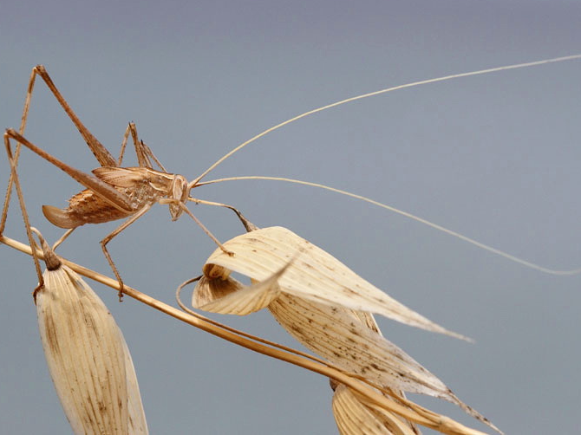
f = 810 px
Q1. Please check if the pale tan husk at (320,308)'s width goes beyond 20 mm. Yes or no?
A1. No

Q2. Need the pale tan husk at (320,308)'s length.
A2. 27 mm

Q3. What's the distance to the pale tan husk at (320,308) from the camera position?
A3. 69 mm

